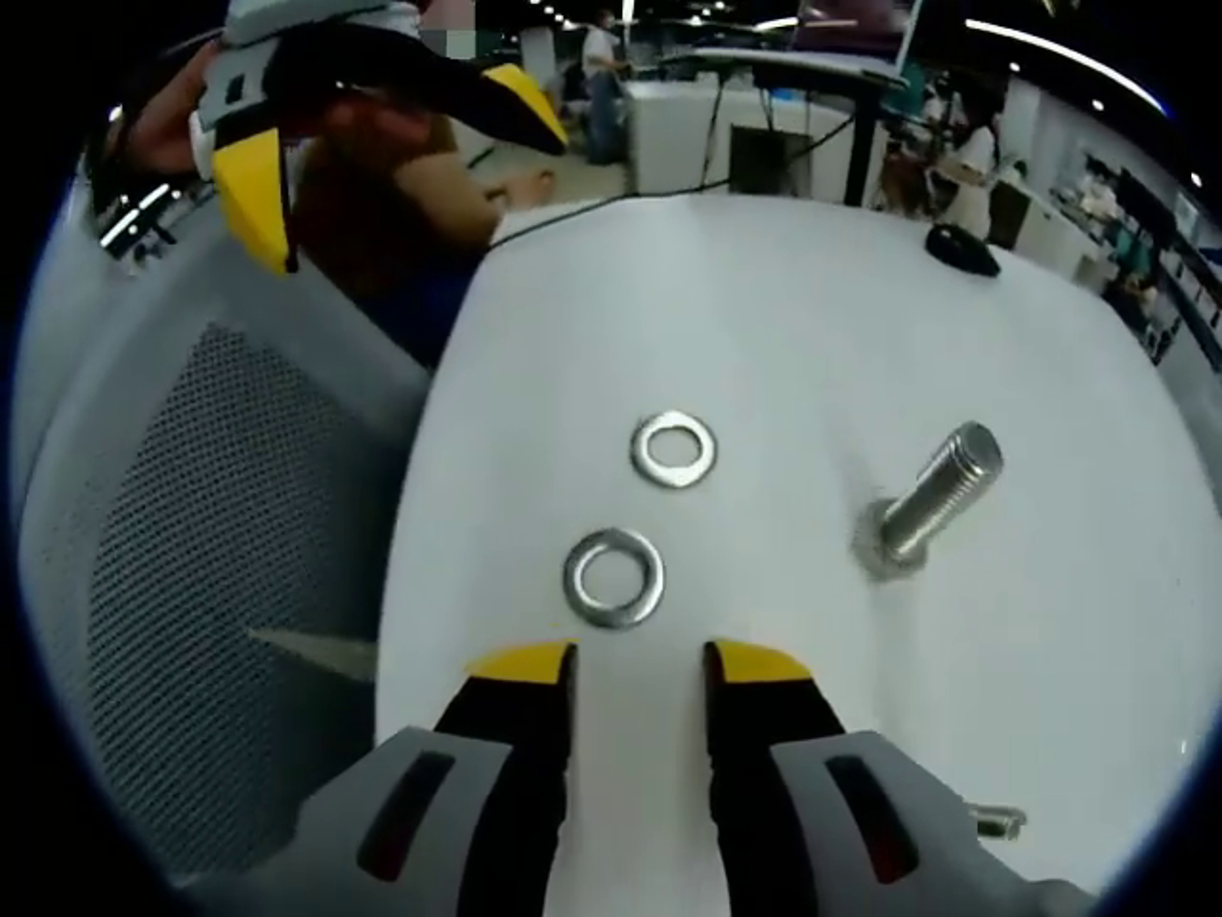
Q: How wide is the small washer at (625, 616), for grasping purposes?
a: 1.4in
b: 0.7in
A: a
